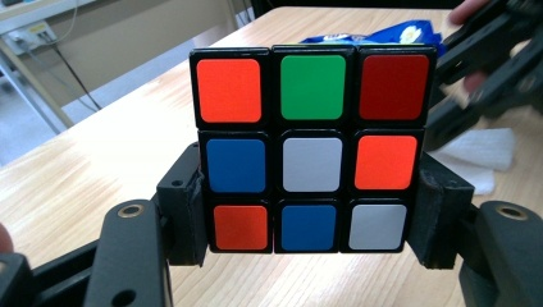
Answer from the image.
Confirm or deny: the puzzle cube is wider than 9 centimeters. Answer yes or no.
Answer:
no
please estimate depth for the puzzle cube
Use a full sentence.
Answer:
The distance from the camera to the puzzle cube is 7.9 centimeters.
